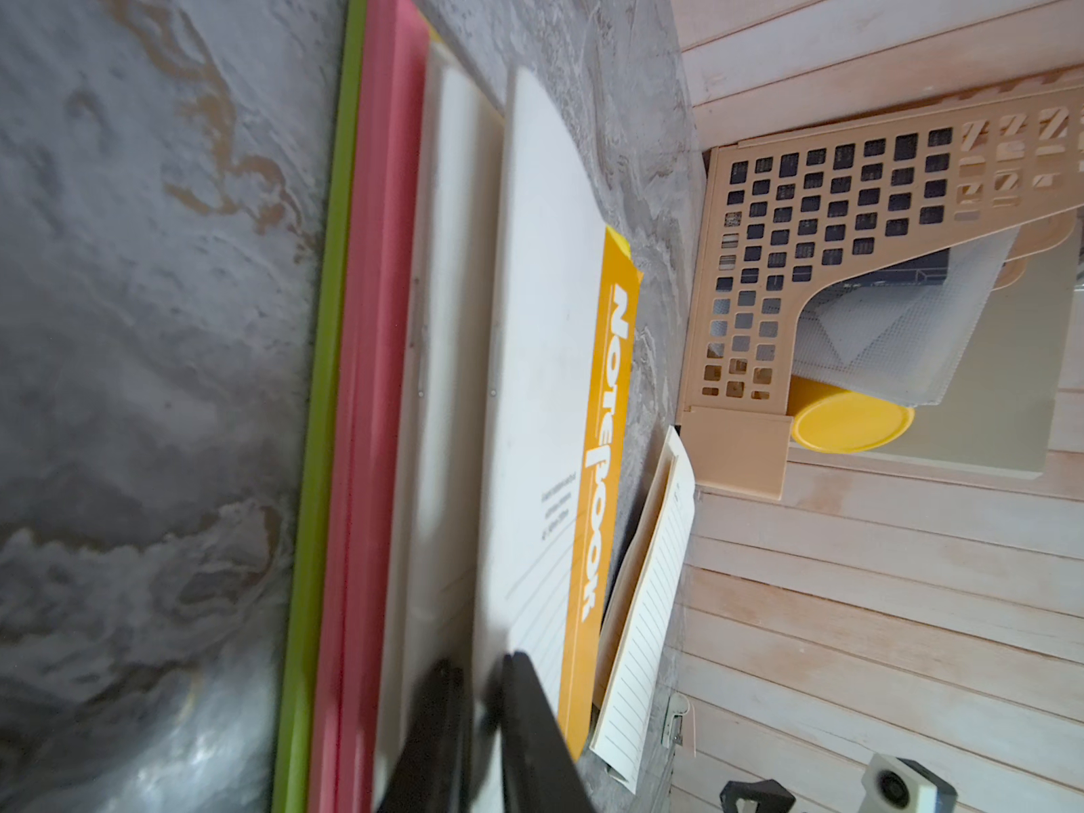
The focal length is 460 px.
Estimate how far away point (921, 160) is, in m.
0.37
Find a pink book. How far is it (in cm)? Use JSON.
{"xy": [389, 114], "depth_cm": 8.2}
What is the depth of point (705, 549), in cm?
75.8
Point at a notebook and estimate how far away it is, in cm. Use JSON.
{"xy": [642, 599], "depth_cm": 31.4}
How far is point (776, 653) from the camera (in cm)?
69.5
